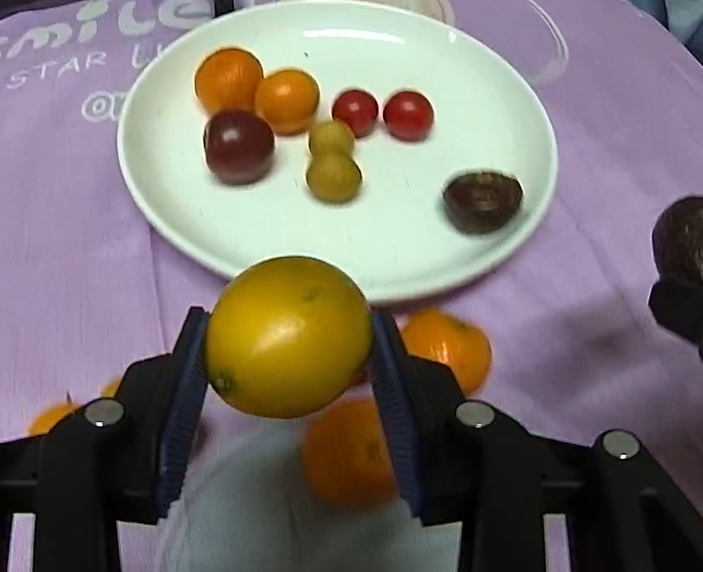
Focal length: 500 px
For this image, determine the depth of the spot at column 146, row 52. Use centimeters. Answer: Roughly 32.0 cm from the viewpoint.
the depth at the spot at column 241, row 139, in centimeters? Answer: Estimated at 24.2 cm.
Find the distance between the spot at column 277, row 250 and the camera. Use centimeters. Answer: Its depth is about 24.6 cm.
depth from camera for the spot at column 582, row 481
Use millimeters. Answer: 76 mm or so.
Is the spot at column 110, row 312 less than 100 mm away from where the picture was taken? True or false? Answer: false
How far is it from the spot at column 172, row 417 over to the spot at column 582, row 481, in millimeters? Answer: Roughly 72 mm in a straight line.
